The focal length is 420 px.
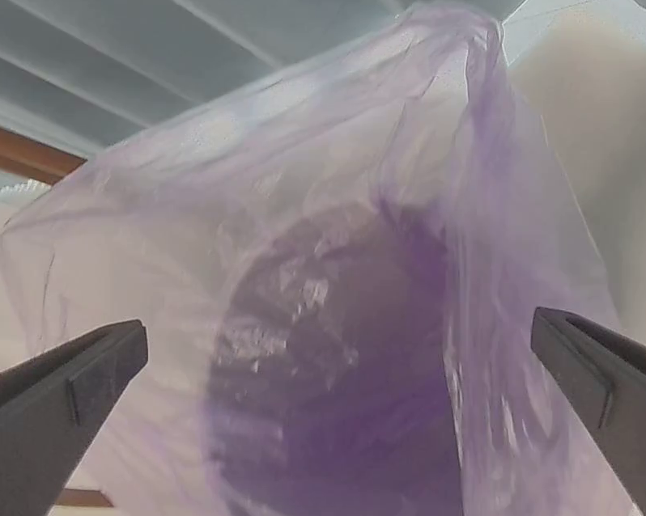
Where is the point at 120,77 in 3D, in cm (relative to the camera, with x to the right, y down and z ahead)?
(-34.3, -27.9, 61.5)

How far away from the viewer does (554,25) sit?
13.93 inches

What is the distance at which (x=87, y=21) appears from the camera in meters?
0.414

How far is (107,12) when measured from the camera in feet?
1.365

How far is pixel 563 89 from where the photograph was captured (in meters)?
0.351

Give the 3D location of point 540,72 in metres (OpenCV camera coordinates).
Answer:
(0.224, -0.177, 0.365)

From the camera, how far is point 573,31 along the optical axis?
0.341 metres

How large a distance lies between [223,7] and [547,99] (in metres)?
0.345

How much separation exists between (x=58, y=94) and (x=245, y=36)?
1.549 feet

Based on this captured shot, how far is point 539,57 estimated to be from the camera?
14.41 inches

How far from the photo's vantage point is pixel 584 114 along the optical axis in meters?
0.338

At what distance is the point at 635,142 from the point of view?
0.311 meters

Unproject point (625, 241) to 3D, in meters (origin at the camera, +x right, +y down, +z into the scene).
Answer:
(0.260, 0.001, 0.321)

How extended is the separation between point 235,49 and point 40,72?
1.056 feet

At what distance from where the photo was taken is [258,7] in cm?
38.4
